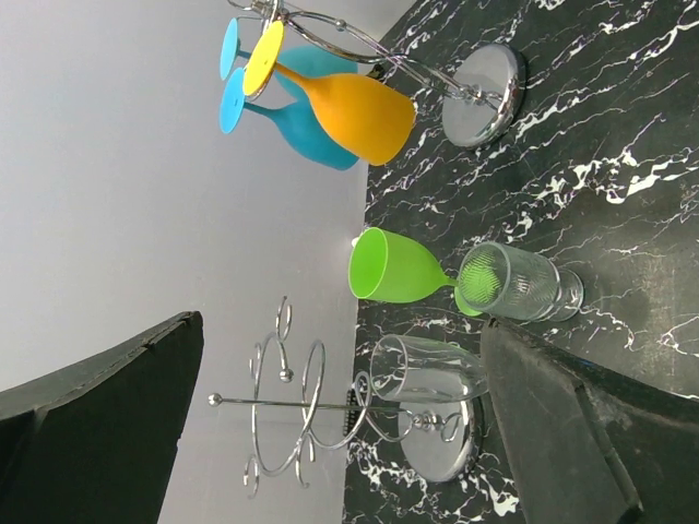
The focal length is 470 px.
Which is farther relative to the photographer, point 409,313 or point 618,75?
point 409,313

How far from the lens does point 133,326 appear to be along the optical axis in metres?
0.687

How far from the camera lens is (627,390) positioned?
0.284 feet

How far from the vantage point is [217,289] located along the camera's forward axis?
2.491 feet

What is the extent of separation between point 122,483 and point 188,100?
31.58 inches

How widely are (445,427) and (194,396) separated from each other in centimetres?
37.3

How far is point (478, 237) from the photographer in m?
0.628

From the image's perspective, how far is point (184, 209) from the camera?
29.85 inches

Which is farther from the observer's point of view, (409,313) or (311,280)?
(311,280)

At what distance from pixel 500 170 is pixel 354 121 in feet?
0.746

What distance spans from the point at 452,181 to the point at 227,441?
0.521 meters

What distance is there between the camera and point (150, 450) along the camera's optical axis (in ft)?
0.362

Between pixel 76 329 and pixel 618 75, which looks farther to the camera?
pixel 76 329

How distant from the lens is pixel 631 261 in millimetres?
440

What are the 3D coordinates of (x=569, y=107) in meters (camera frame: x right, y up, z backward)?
(0.252, 0.177, -0.540)

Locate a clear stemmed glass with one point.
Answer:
(428, 368)

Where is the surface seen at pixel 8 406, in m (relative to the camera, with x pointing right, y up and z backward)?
(-0.055, -0.023, -0.075)

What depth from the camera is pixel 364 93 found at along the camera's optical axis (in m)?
0.495
